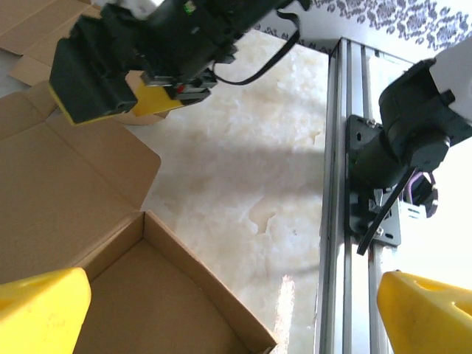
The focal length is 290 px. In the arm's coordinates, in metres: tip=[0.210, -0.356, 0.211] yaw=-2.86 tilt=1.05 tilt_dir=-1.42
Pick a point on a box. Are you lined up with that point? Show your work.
Box: at (76, 182)
Where the gripper would land if lowered straight down: (182, 337)
Offset right in the image ≈ -0.109 m
Offset up in the image ≈ 0.115 m
Image right, in the arm's axes = (cos(yaw), sin(yaw)) = (cos(-2.86), sin(-2.86)) = (-0.961, -0.278)
Image up, in the arm's axes = (-sin(yaw), cos(yaw)) = (0.278, -0.961)
Move = offset right × image right + offset up × image up = -0.109 × (-0.961, -0.278) + 0.115 × (0.278, -0.961) = (0.137, -0.080) m
New position = tip + move = (0.210, -0.356) + (0.137, -0.080) = (0.347, -0.436) m
Distance to move = √(0.137² + (-0.080)²) = 0.159 m
Lined up (within 0.02 m)? 0.159 ≥ 0.02, so no
